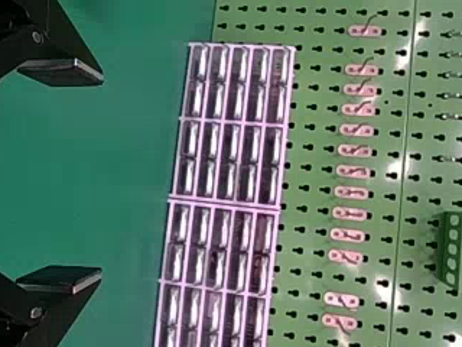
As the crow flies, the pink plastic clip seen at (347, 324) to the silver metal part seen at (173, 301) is 0.40 metres.
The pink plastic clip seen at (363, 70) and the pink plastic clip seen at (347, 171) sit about 0.25 metres from each other.
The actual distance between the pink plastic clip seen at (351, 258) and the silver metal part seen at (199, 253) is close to 0.36 metres.
